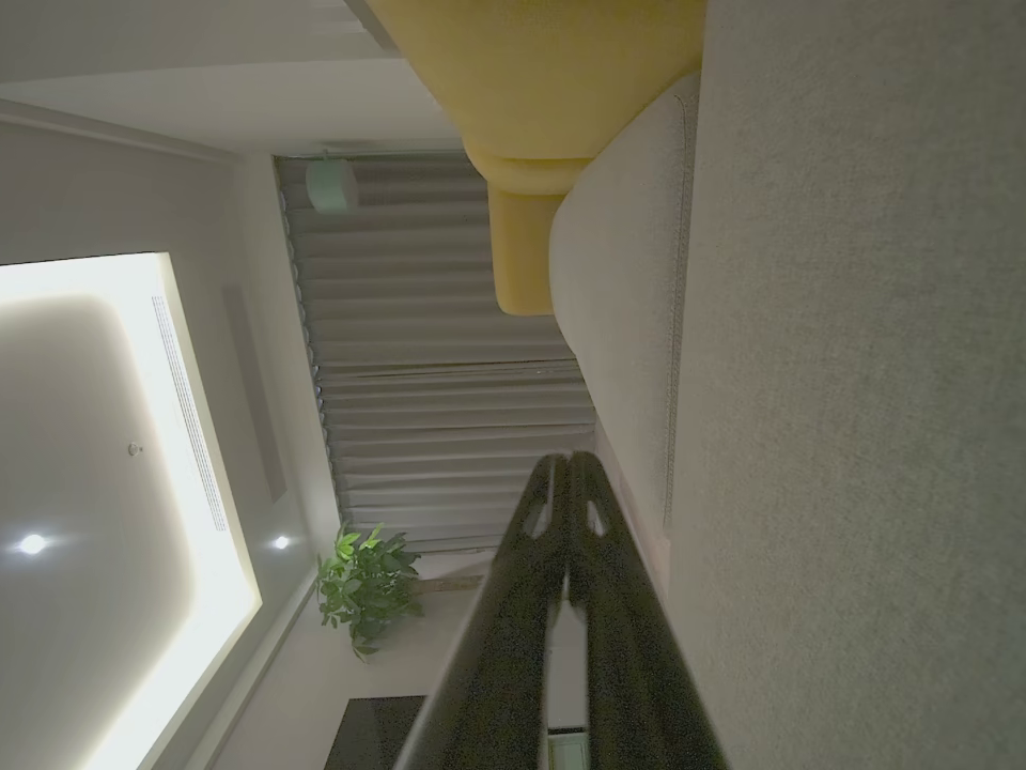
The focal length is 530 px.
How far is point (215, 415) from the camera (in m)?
3.10
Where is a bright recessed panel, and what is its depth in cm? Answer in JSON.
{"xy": [40, 428], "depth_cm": 193.3}
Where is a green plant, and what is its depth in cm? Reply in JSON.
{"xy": [364, 582], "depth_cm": 333.5}
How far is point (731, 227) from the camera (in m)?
0.28
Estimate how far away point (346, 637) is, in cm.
343.3
